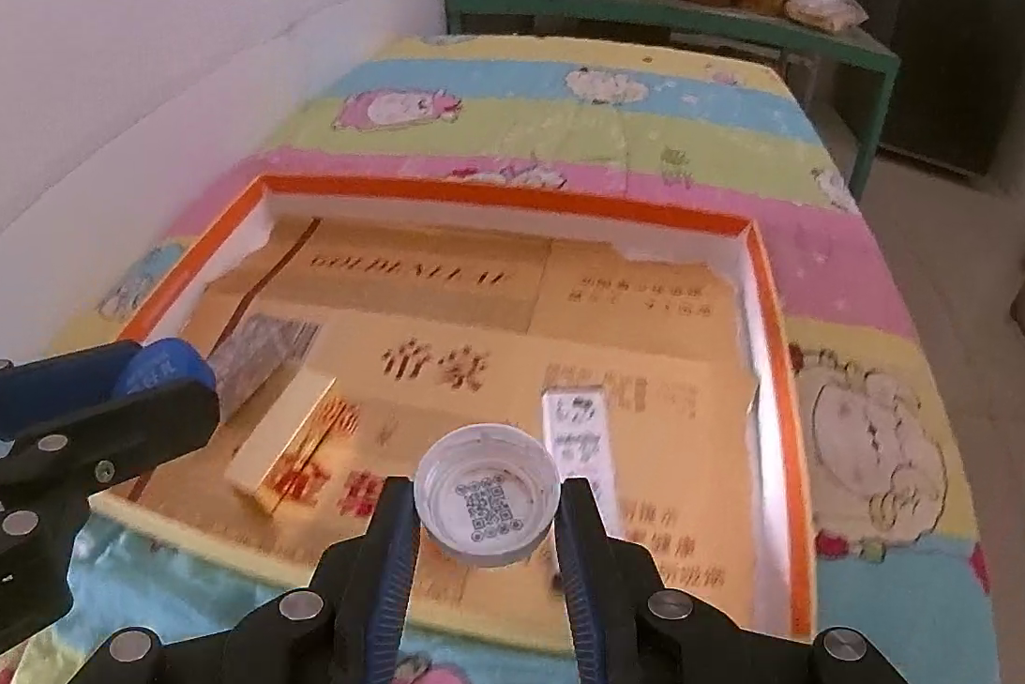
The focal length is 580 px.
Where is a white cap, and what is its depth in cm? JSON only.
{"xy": [489, 482], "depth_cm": 12.4}
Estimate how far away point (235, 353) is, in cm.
23.8
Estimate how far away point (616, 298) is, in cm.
28.8
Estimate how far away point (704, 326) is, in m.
0.27
